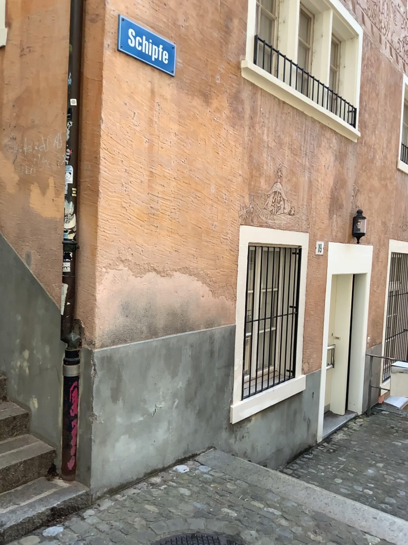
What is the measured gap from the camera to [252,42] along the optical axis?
386 centimetres

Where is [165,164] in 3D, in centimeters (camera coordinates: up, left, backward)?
(74, 27, -315)

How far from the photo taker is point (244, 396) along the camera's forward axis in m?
4.23

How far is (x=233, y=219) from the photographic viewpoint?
3.88 metres

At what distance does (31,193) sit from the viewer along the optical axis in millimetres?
3107

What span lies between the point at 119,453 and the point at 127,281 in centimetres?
113

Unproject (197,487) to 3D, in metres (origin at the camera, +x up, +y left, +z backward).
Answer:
(-1.45, 0.05, -3.05)

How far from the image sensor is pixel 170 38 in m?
3.09

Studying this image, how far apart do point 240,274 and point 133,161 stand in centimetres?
151

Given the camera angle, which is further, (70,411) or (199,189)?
(199,189)

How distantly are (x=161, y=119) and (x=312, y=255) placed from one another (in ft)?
8.39

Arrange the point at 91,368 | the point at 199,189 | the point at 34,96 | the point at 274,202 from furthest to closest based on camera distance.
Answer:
the point at 274,202 → the point at 199,189 → the point at 34,96 → the point at 91,368

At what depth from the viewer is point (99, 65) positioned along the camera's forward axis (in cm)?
268

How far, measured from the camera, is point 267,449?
4.61 meters

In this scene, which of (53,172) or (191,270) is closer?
(53,172)

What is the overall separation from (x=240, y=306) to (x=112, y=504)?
73.7 inches

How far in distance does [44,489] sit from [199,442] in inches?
52.0

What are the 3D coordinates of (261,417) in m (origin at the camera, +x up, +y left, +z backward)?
(-1.44, -0.56, -4.47)

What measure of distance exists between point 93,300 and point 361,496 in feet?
11.0

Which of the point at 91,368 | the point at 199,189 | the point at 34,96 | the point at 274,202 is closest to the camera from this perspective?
the point at 91,368

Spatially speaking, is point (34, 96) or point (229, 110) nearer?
point (34, 96)

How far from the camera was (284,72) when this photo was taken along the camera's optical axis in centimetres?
442

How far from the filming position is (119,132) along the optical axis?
279 centimetres
